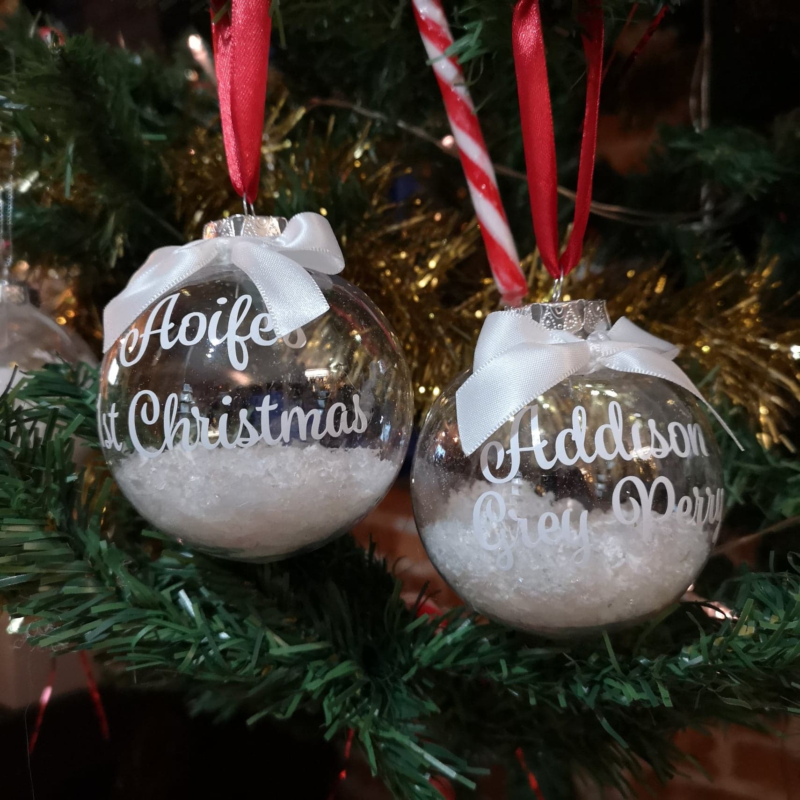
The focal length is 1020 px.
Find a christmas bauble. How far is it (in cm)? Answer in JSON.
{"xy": [254, 412], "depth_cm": 25.4}
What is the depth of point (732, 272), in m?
0.37
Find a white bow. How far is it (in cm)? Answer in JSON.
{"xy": [546, 366], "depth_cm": 25.2}
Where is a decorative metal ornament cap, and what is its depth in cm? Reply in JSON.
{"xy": [244, 226], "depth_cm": 27.7}
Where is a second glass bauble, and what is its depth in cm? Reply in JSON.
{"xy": [572, 501], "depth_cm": 24.9}
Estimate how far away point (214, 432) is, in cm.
25.4
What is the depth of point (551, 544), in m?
0.25
